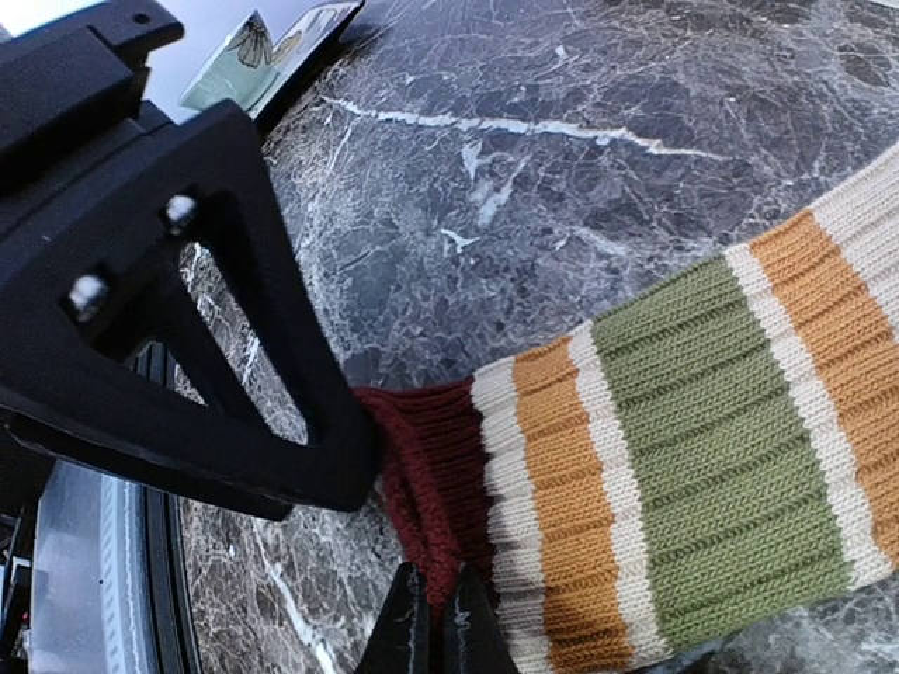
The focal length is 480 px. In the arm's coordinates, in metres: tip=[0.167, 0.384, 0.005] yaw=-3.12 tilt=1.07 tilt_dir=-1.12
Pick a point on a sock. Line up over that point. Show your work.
Sock: pixel (669, 476)
Spot straight below the gripper: (458, 581)
Offset right in the picture ≈ 0.049 m
Offset up in the picture ≈ 0.016 m
Picture right, in the arm's axes = (cos(yaw), sin(yaw)) = (cos(-3.12), sin(-3.12)) = (-1.000, -0.022)
Picture up, in the arm's axes = (-sin(yaw), cos(yaw)) = (0.022, -1.000)
Move = offset right × picture right + offset up × picture up = 0.049 × (-1.000, -0.022) + 0.016 × (0.022, -1.000) = (-0.049, -0.017) m
Goal = tip + move = (0.167, 0.384) + (-0.049, -0.017) = (0.118, 0.367) m
Distance to move = √((-0.049)² + (-0.017)²) = 0.052 m
Lined up already (within 0.02 m)? 0.052 ≥ 0.02, so no
